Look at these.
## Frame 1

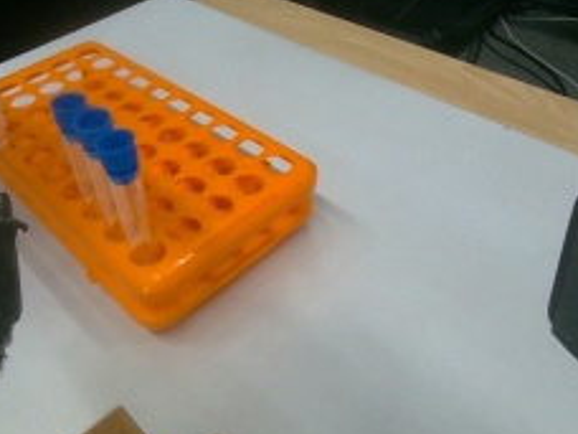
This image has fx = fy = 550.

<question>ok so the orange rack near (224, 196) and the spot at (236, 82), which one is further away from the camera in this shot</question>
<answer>The spot at (236, 82).</answer>
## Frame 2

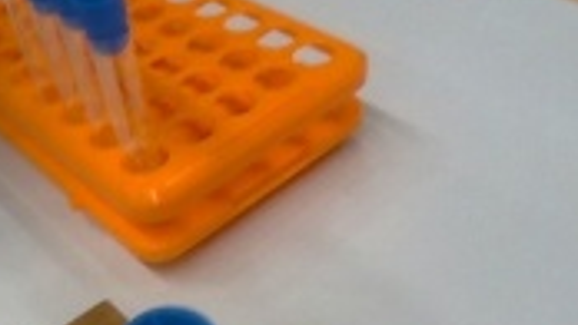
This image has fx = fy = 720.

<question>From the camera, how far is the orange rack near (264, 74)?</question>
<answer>Roughly 30.4 cm.</answer>
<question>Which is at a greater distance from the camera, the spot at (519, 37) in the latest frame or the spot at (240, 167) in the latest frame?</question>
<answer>The spot at (519, 37) in the latest frame.</answer>
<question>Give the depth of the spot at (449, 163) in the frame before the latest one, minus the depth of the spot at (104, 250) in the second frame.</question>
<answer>8.3 cm.</answer>
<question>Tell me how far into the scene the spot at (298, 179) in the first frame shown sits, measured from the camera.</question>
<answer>Roughly 29.8 cm.</answer>
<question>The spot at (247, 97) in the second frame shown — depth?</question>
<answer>Roughly 29.2 cm.</answer>
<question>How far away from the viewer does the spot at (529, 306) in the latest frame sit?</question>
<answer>Roughly 26.2 cm.</answer>
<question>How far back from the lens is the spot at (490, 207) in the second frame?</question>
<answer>Roughly 30.1 cm.</answer>
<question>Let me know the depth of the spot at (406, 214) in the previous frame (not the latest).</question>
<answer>Roughly 34.8 cm.</answer>
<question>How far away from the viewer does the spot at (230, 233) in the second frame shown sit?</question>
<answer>Roughly 29.9 cm.</answer>
